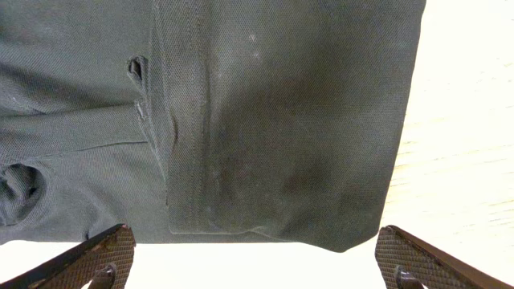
The forward distance from the fingertips along the approach axis to the black garment at pixel (252, 160) is 78 mm.
To be in line with the black garment at pixel (252, 160), the fingertips should slide 2 mm left.
